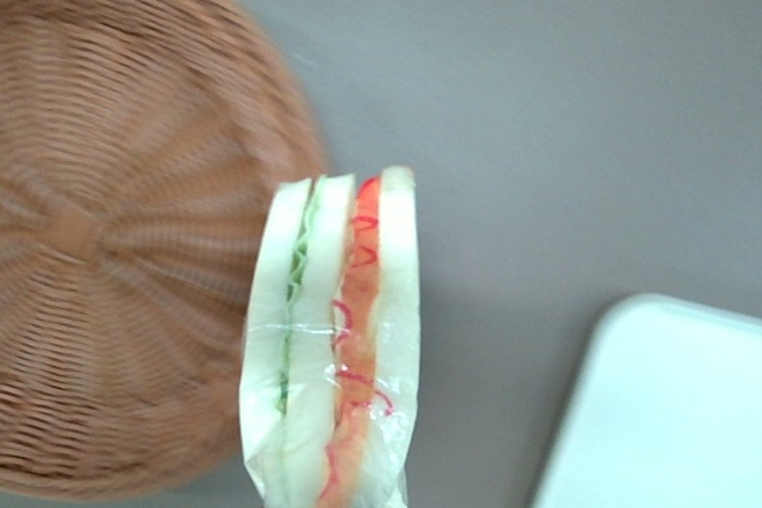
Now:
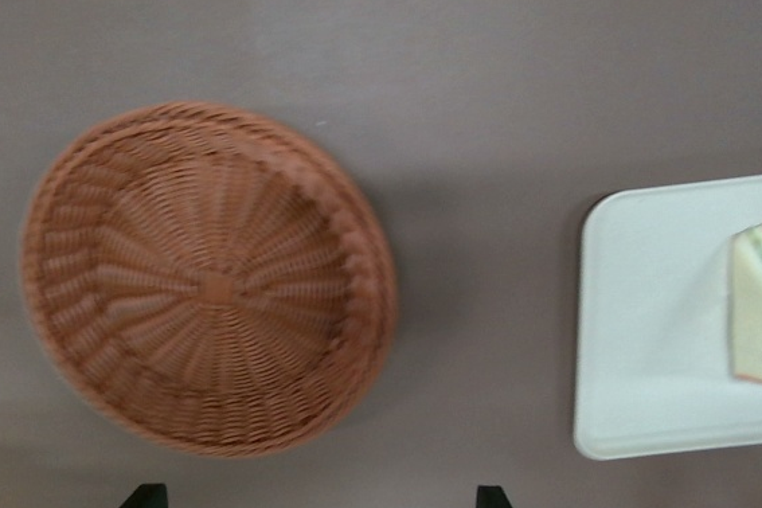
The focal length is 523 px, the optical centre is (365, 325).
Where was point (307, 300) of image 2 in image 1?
[200, 294]
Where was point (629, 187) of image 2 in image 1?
[669, 293]
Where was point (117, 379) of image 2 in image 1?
out of view
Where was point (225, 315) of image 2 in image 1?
[74, 274]
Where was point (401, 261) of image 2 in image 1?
hidden
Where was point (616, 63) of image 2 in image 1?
[705, 135]
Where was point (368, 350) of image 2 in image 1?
hidden
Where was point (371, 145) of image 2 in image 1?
[365, 117]
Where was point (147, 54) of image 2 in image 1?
out of view
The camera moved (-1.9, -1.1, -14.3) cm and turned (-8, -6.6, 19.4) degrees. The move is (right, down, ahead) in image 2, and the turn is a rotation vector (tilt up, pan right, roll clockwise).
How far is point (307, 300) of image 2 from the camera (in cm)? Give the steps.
In image 1: (200, 294)
Lens distortion: small
Without the rotation = (200, 294) rotated by (8, 6.6, -19.4) degrees = (249, 269)
Disparity in x = 249 - 307 = -58 px
Pixels from centre = 249 - 365 = -116 px
Depth = (focal length * move right - pixels from centre * move ahead) / disparity = (523 * (-1.9) - (-116) * (-14.3)) / (-58) = (-993.7 - 1658.8) / (-58) = -2652.5 / (-58) = 45.7 cm
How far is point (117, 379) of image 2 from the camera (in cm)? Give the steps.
In image 1: out of view, so can't triangulate
Estimated depth: about 46.2 cm
